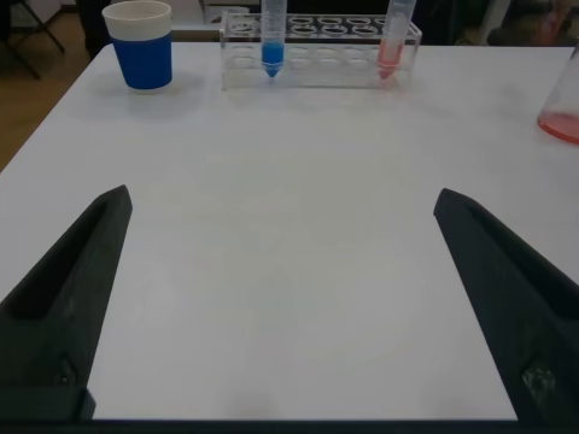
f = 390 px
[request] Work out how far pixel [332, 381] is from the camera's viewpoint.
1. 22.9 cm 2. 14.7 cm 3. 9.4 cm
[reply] 1. 22.9 cm
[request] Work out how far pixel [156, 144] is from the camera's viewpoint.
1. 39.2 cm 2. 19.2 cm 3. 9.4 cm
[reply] 1. 39.2 cm
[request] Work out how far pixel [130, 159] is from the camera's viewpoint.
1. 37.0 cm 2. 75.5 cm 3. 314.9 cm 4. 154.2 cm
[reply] 1. 37.0 cm
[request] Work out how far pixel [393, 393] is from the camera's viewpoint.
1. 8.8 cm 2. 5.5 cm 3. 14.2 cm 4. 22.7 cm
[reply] 4. 22.7 cm
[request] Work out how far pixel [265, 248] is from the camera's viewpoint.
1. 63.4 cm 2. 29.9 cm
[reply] 2. 29.9 cm
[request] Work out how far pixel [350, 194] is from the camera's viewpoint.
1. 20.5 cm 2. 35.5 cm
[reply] 2. 35.5 cm
